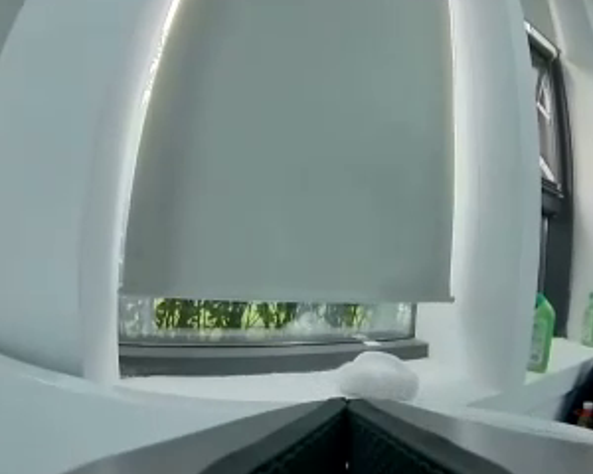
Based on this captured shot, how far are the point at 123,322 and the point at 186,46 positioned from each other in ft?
2.01

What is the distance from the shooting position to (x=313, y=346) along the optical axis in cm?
71.8

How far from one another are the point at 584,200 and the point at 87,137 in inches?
64.87

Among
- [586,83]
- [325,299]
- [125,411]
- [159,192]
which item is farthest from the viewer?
[586,83]

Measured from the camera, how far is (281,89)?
0.60 meters

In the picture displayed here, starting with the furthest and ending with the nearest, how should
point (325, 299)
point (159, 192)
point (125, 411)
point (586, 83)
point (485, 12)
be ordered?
point (586, 83) > point (485, 12) > point (325, 299) > point (159, 192) > point (125, 411)

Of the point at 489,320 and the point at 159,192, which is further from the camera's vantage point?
the point at 489,320

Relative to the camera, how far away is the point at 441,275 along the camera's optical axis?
0.70m

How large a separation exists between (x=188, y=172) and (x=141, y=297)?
233mm

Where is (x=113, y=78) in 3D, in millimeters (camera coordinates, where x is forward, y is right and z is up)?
(368, -255, 218)

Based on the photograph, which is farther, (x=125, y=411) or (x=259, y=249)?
(x=259, y=249)

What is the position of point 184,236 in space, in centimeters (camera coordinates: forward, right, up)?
(52.7, -19.8, 0.3)

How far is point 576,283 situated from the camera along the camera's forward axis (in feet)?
3.16

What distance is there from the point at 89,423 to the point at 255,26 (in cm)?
73.0

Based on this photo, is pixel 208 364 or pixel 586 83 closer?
pixel 208 364

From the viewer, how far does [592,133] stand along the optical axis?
3.049 feet

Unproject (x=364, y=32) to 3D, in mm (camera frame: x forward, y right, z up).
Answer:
(667, 155, 521)

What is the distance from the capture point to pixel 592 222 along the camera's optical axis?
0.93 m

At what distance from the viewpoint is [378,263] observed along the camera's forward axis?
0.64 m

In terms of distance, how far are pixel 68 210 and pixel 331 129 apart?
501mm

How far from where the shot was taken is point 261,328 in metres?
0.79

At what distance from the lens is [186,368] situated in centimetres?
58.3

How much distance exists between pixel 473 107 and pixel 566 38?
3.706ft
